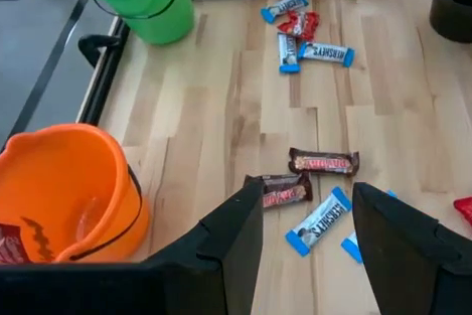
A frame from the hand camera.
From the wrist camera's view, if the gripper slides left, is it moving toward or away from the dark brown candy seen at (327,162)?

Away from.

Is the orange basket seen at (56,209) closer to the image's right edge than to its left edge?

No.

